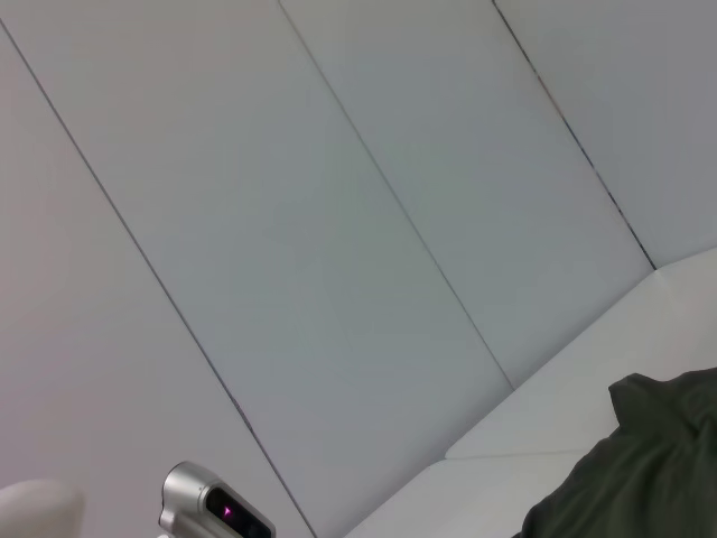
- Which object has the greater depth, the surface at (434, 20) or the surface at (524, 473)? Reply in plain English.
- The surface at (434, 20) is further away.
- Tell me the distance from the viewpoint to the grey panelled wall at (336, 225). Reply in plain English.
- The grey panelled wall at (336, 225) sits about 101.5cm away.
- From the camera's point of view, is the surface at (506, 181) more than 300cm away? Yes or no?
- No
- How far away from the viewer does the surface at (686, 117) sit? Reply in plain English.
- Close to 107.0cm.
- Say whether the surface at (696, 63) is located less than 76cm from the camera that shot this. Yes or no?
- No
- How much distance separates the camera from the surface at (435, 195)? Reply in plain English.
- About 109.9cm.
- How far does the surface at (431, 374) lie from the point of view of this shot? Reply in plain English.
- Roughly 102.8cm.
